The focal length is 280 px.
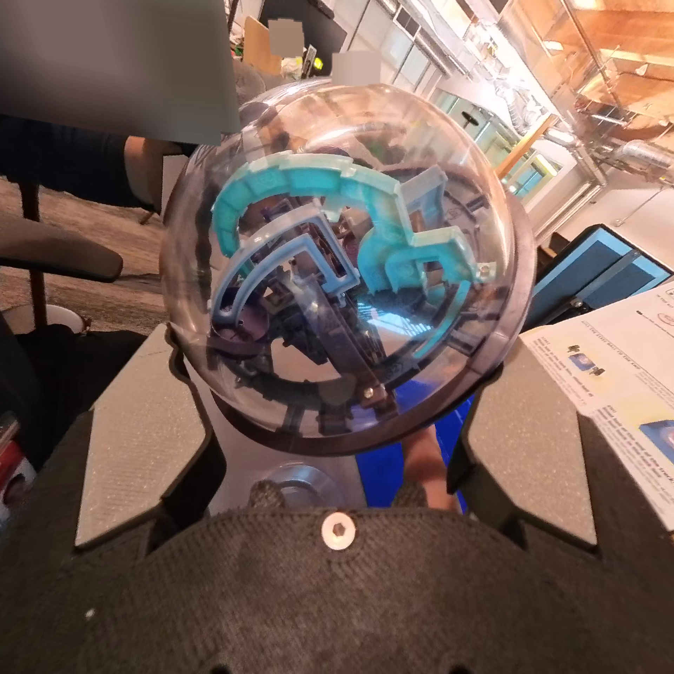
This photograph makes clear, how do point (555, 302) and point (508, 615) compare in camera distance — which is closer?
point (508, 615)

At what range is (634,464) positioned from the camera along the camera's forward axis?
35.5cm

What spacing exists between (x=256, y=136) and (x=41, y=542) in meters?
0.120

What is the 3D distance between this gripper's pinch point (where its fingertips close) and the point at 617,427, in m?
0.461

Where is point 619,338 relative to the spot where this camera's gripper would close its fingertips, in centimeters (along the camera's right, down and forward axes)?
(43.8, 1.7, 28.6)

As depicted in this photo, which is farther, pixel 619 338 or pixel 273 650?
pixel 619 338

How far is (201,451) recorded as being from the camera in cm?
6.7

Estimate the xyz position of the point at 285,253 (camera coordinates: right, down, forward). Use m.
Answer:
(-0.017, -0.027, 0.093)

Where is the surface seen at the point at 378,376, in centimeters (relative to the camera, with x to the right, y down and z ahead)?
(1.4, 1.3, 9.3)

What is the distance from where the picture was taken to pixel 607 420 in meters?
0.388

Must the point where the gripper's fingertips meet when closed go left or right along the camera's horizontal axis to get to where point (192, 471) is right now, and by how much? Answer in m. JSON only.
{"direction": "left", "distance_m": 0.032}

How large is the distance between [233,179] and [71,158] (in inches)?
13.56

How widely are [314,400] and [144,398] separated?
5.0cm

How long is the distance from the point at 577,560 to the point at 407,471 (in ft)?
0.204

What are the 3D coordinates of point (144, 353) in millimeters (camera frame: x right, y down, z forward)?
(-68, 6, 100)

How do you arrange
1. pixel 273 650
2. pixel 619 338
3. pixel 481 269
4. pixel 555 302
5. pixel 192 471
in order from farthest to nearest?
pixel 555 302 → pixel 619 338 → pixel 481 269 → pixel 192 471 → pixel 273 650

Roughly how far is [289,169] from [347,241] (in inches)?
1.19

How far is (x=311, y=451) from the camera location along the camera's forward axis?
9.8 cm

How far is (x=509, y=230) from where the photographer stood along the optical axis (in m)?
0.094

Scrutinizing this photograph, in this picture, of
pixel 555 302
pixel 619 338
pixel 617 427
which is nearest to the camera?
pixel 617 427

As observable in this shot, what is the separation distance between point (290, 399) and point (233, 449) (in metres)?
0.241

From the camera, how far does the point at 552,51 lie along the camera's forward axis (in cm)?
435.9

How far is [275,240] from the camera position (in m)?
0.093

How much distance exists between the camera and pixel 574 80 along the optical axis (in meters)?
4.559

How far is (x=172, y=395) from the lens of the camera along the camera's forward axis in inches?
3.26

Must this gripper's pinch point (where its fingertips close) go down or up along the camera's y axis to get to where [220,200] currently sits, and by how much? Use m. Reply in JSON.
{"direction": "up", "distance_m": 0.033}
